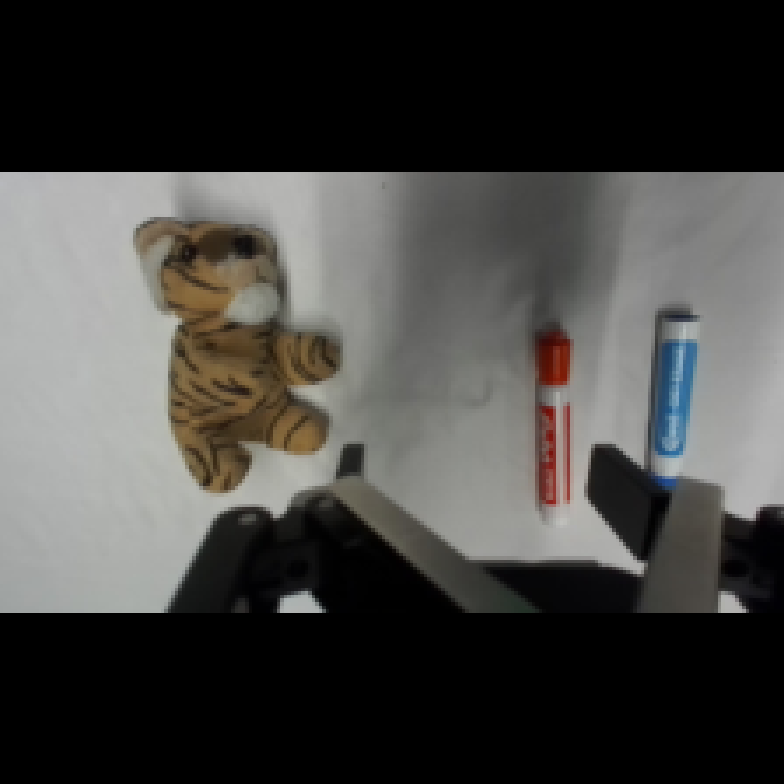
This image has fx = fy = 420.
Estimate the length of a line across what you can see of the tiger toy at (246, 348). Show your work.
Physical span ≈ 13.1 cm
Opposite edges: (222, 225), (266, 445)
Span in the image = √((266 - 222)² + (445 - 225)²) = 224 px
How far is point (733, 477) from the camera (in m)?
0.28
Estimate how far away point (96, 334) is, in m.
0.27
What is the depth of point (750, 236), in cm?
23.0
